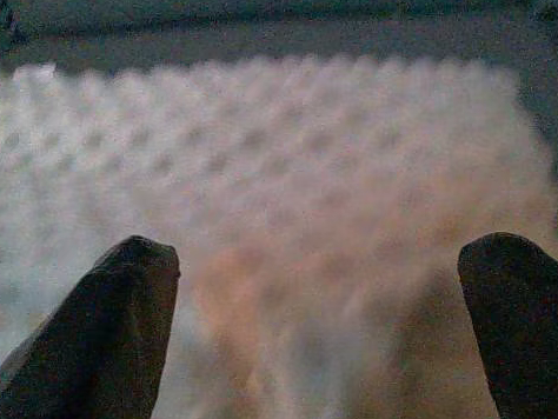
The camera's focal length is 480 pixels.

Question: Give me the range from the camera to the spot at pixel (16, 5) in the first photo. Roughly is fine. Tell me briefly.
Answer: Maybe 19in.

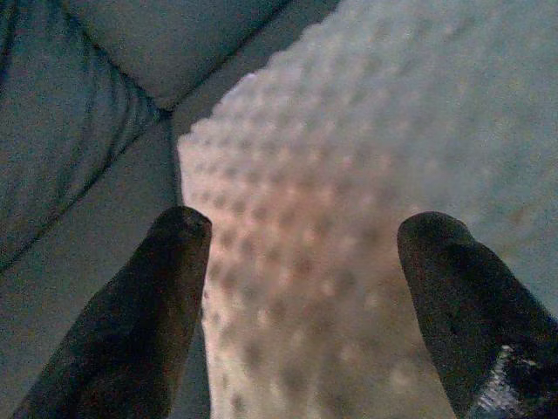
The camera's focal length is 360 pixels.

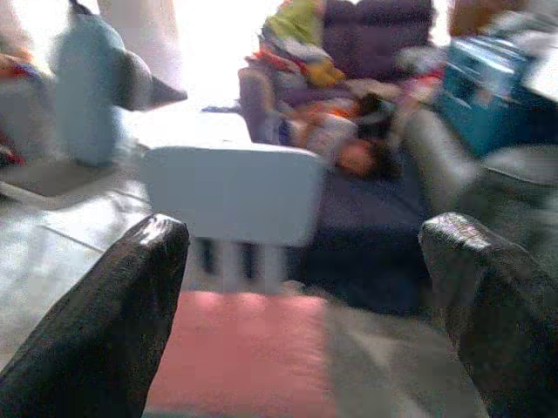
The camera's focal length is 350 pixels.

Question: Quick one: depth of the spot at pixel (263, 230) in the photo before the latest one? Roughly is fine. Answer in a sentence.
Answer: It's roughly 6in from the lens.

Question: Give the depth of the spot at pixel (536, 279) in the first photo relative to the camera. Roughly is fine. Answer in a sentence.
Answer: It's roughly 3in from the lens.

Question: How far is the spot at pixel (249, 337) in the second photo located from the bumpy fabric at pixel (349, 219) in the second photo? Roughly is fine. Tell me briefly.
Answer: Around 2in.

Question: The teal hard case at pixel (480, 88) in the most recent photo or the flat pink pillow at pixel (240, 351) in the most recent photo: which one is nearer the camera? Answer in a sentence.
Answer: That would be the flat pink pillow.

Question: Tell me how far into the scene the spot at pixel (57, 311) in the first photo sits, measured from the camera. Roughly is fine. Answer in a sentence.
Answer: I'd estimate 3in.

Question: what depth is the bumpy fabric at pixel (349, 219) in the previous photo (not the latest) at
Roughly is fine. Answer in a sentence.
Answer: That's 5in.

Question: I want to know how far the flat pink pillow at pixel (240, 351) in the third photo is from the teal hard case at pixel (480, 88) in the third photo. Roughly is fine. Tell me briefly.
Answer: About 34in.

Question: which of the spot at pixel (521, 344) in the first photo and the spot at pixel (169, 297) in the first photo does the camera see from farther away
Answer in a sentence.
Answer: It would be the spot at pixel (169, 297) in the first photo.

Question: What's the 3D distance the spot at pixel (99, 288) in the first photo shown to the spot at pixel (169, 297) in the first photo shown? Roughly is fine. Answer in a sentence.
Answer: I'd say 1in.

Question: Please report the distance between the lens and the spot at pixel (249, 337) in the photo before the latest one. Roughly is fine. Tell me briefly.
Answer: 5in, roughly.

